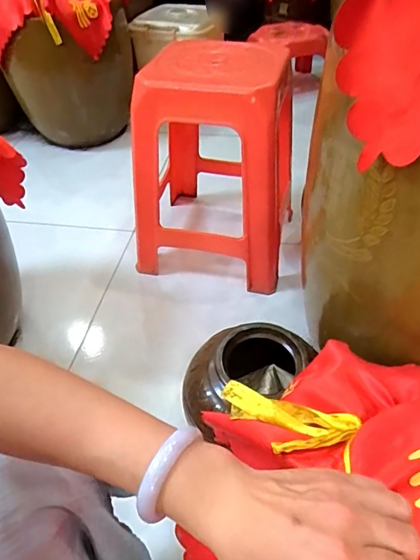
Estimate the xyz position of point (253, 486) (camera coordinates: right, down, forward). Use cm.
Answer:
(2.5, 12.0, 24.6)

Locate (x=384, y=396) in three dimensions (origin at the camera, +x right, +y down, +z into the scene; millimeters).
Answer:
(151, 101, 366)

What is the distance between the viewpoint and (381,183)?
0.387 m

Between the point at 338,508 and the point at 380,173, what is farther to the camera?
the point at 380,173

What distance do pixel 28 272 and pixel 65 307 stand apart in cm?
14.4

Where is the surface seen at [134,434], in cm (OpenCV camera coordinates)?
(-4.8, 9.9, 27.0)

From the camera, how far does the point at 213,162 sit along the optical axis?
1.170m

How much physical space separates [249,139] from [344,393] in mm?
530

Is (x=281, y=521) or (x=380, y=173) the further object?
(x=380, y=173)

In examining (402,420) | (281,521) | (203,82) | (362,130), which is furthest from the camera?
(203,82)

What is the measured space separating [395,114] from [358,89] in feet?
0.128

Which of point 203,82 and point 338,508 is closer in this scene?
point 338,508

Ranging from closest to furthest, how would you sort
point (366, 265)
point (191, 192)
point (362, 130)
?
point (362, 130), point (366, 265), point (191, 192)

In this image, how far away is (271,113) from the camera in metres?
0.759

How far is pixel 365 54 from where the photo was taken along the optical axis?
1.082 feet

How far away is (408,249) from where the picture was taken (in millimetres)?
394

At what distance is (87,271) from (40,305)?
0.450ft

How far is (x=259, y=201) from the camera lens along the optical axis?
855 millimetres

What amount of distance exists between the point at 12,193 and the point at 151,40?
0.881 meters

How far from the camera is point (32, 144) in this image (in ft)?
4.779

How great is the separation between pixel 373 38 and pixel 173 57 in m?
0.592

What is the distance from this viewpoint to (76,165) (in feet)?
4.540

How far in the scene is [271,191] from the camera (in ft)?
2.777
